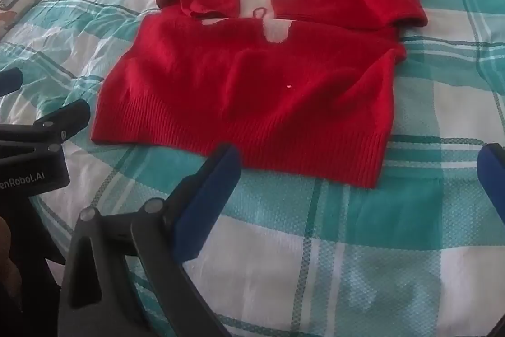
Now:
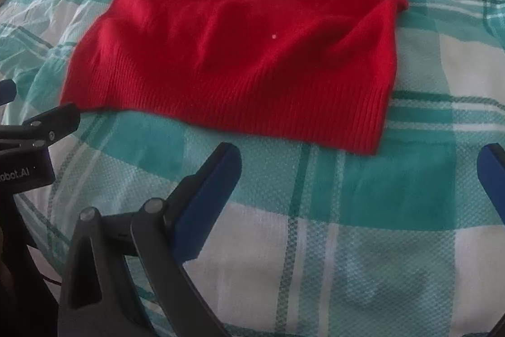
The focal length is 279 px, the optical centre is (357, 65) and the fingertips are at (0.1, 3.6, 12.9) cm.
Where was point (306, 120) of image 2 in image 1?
[318, 160]
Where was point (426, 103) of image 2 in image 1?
[419, 145]
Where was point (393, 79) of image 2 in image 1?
[391, 126]
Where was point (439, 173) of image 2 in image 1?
[428, 203]
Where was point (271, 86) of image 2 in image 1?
[288, 131]
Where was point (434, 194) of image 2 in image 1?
[423, 220]
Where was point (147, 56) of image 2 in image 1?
[175, 98]
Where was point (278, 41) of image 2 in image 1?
[292, 91]
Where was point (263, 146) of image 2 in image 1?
[282, 180]
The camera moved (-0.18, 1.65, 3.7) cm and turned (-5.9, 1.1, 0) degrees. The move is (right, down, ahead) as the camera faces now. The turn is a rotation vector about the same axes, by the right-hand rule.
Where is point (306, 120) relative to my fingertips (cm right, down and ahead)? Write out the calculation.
In image 1: (318, 160)
Lens distortion: small
With the camera's turn undone = (318, 160) rotated by (5.9, -1.1, 0) degrees = (314, 129)
Disparity in y = 129 − 120 = 9 px, too small to triangulate
Depth by eye ≈ 17.4 cm
Right of the camera = (x − centre x) × depth ÷ focal length = (306 − 357) × 17.4 ÷ 279 = -3.2 cm
Down from the camera = (y − centre y) × depth ÷ focal length = (120 − 65) × 17.4 ÷ 279 = 3.4 cm
From the fingertips = (right, down, depth) − fingertips = (-3.2, 3.4, 17.4) − (0.1, 3.6, 12.9) = (-3.3, -0.2, 4.5) cm
Is that point where the fingertips would close? no
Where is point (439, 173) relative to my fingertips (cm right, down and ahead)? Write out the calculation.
In image 1: (428, 203)
Lens distortion: too large to triangulate
Depth by eye ≈ 16.3 cm
Right of the camera ≈ 5.2 cm
Down from the camera ≈ 6.9 cm
From the fingertips = (right, down, depth) − fingertips = (5.2, 6.9, 16.3) − (0.1, 3.6, 12.9) = (5.1, 3.3, 3.4) cm
Is that point where the fingertips would close? no
